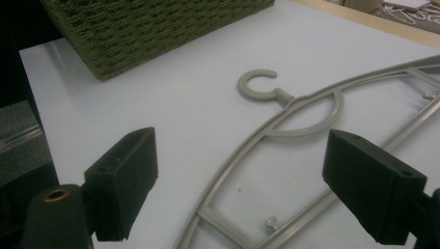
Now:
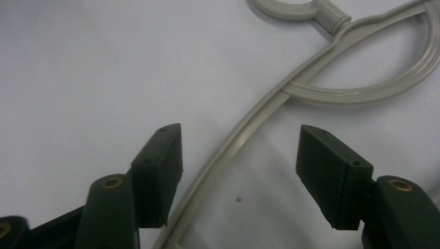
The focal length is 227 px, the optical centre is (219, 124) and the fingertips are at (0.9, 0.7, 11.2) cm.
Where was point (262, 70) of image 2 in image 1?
[248, 124]
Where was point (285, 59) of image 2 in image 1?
[261, 119]
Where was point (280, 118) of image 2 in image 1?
[260, 148]
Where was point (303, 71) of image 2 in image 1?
[270, 122]
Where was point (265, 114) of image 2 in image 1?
[250, 145]
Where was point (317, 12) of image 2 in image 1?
[276, 95]
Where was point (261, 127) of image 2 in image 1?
[248, 152]
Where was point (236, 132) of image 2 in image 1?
[233, 155]
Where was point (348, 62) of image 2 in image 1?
[295, 118]
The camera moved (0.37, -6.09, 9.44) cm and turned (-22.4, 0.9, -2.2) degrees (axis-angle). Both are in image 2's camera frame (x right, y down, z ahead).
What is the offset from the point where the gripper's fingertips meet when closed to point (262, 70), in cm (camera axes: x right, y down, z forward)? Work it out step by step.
Same point in image 1: (248, 124)
Lens distortion: small
With the camera's turn undone = (248, 124) rotated by (22.4, -0.9, 2.2) degrees = (248, 32)
Shift in y = 32 - 70 = -38 px
Pixels from centre = 32 - 124 = -92 px
Depth = (focal length · move down - pixels from centre · move ahead) / shift = (227 · (-6.09) - (-92) · 9.44) / (-38) = (-1382.43 - (-868.48)) / (-38) = -513.95 / (-38) = 13.5 cm
Right of the camera = (x - centre x) · depth / focal length = (262 - 219) · 13.5 / 227 = 2.6 cm
Down from the camera = (y - centre y) · depth / focal length = (70 - 124) · 13.5 / 227 = -3.2 cm
From the fingertips = (right, down, depth) - fingertips = (2.6, -3.2, 13.5) - (0.9, 0.7, 11.2) = (1.7, -3.9, 2.3) cm
Would the fingertips close on that exact spot? no
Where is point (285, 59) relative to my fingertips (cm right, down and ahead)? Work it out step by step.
Same point in image 1: (261, 119)
Lens distortion: small
With the camera's turn undone = (261, 119) rotated by (22.4, -0.9, 2.2) degrees = (263, 27)
Shift in y = 27 - 59 = -32 px
Pixels from centre = 27 - 124 = -97 px
Depth = (focal length · move down - pixels from centre · move ahead) / shift = (227 · (-6.09) - (-97) · 9.44) / (-32) = (-1382.43 - (-915.68)) / (-32) = -466.75 / (-32) = 14.6 cm
Right of the camera = (x - centre x) · depth / focal length = (285 - 219) · 14.6 / 227 = 4.2 cm
Down from the camera = (y - centre y) · depth / focal length = (59 - 124) · 14.6 / 227 = -4.2 cm
From the fingertips = (right, down, depth) - fingertips = (4.2, -4.2, 14.6) - (0.9, 0.7, 11.2) = (3.3, -4.9, 3.4) cm
Would the fingertips close on that exact spot? no
